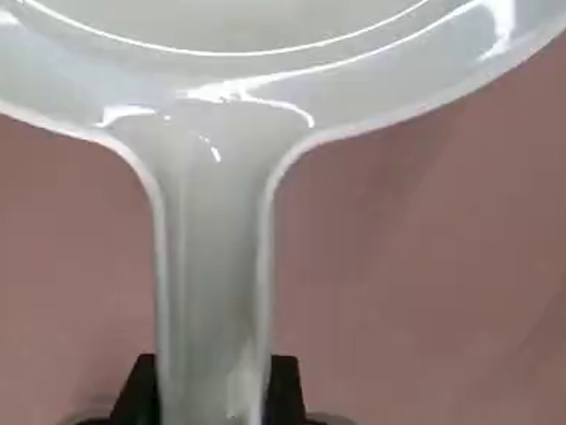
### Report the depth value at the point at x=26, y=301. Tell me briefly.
I'd estimate 25.0 inches.

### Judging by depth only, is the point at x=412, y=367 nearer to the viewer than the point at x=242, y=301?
Nope.

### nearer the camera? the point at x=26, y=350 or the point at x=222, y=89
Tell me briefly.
The point at x=222, y=89.

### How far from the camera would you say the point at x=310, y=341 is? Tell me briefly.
That's 22.5 inches.

